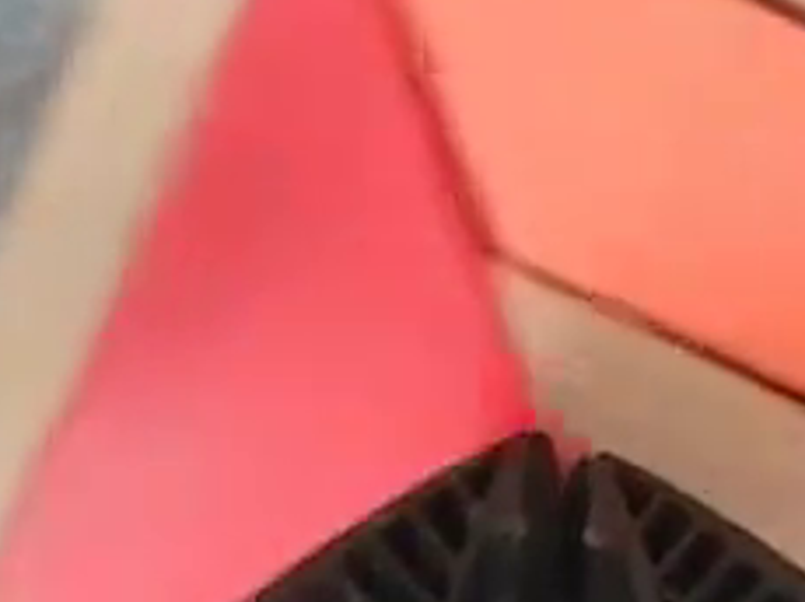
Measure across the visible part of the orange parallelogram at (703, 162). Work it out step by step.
True span ≈ 2.7 cm
Opposite edges: (630, 315), (776, 12)
Span in the image = √((776 - 630)² + (315 - 12)²) = 336 px
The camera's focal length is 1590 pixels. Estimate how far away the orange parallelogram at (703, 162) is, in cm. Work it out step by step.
Distance = focal length · true span / span in the image = 1590 · 2.7 / 336 = 12.8 cm
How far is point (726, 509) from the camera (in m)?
0.133
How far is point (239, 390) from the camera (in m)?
0.131
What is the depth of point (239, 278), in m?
0.129
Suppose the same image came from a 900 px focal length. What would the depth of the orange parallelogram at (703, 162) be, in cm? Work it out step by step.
Distance = focal length · true span / span in the image = 900 · 2.7 / 336 = 7.2 cm
